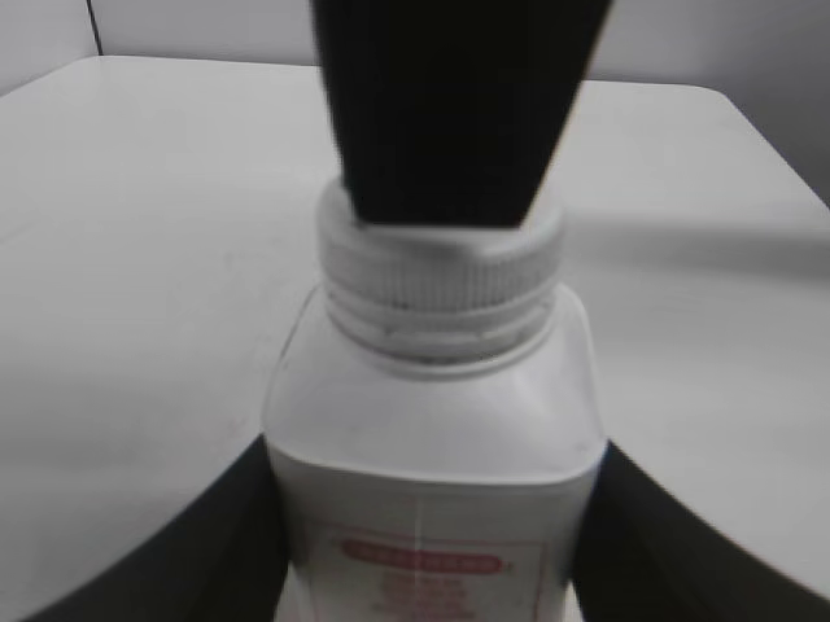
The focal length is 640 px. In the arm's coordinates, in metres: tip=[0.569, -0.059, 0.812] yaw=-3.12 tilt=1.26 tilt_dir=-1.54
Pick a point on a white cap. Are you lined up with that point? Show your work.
White cap: at (431, 294)
Going straight down, the gripper lands at: (429, 478)
Offset right in the image ~ 0.000 m
Offset up in the image ~ 0.000 m
Image right, in the arm's axes = (cos(yaw), sin(yaw)) = (cos(-3.12), sin(-3.12)) = (-1.000, -0.022)
Image up, in the arm's axes = (-sin(yaw), cos(yaw)) = (0.022, -1.000)
Move = offset right * image right + offset up * image up = 0.000 * (-1.000, -0.022) + 0.000 * (0.022, -1.000) = (0.000, 0.000) m
New position = tip + move = (0.569, -0.059) + (0.000, 0.000) = (0.569, -0.059) m
Length of the move = sqrt(0.000**2 + 0.000**2) = 0.000 m
Lined up (within 0.02 m)? 0.000 < 0.02, so yes
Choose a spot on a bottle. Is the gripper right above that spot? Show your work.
Bottle: at (436, 439)
Going straight down, the gripper lands at: (429, 478)
Offset right in the image ~ 0.001 m
Offset up in the image ~ -0.011 m, ignoring height (the point only appears above the landing spot because of the viewpoint)
Image right, in the arm's axes = (cos(yaw), sin(yaw)) = (cos(-3.12), sin(-3.12)) = (-1.000, -0.022)
Image up, in the arm's axes = (-sin(yaw), cos(yaw)) = (0.022, -1.000)
Move = offset right * image right + offset up * image up = 0.001 * (-1.000, -0.022) + (-0.011) * (0.022, -1.000) = (-0.001, 0.011) m
New position = tip + move = (0.569, -0.059) + (-0.001, 0.011) = (0.568, -0.048) m
Length of the move = sqrt((-0.001)**2 + 0.011**2) = 0.011 m
Lined up (within 0.02 m)? 0.011 < 0.02, so yes
